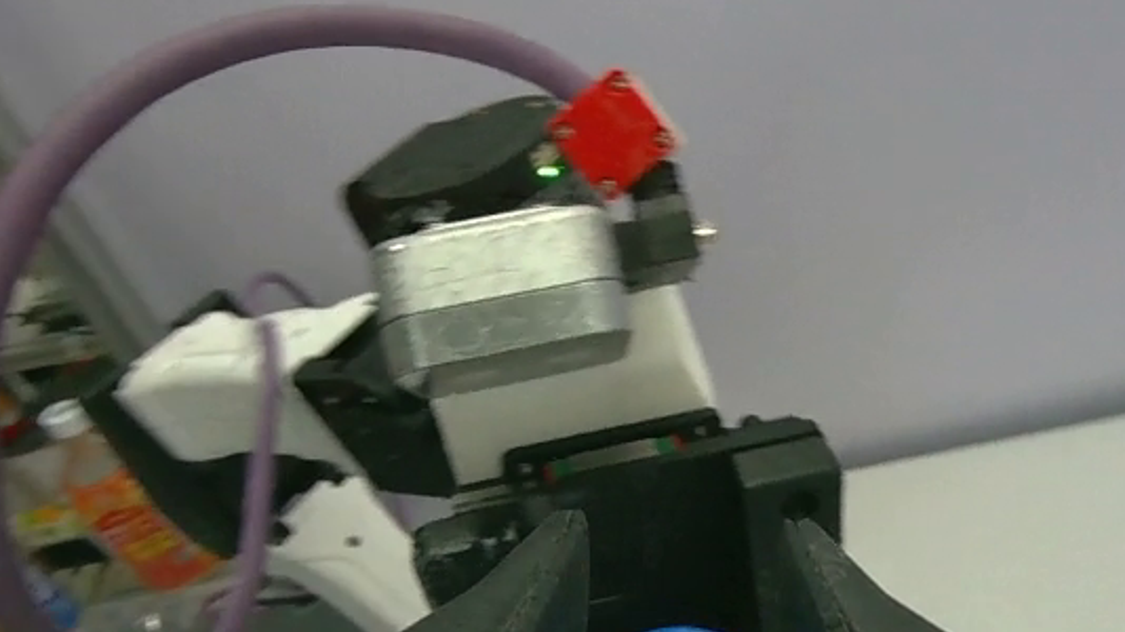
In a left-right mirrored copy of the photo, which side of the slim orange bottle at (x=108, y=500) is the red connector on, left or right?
left
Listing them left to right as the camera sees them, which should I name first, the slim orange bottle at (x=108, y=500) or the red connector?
the slim orange bottle
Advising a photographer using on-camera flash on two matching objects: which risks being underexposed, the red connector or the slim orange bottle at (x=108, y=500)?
the slim orange bottle
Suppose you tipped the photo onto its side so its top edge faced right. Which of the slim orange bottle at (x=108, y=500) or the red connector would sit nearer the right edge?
the red connector
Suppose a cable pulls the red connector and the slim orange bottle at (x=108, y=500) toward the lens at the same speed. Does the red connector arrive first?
yes
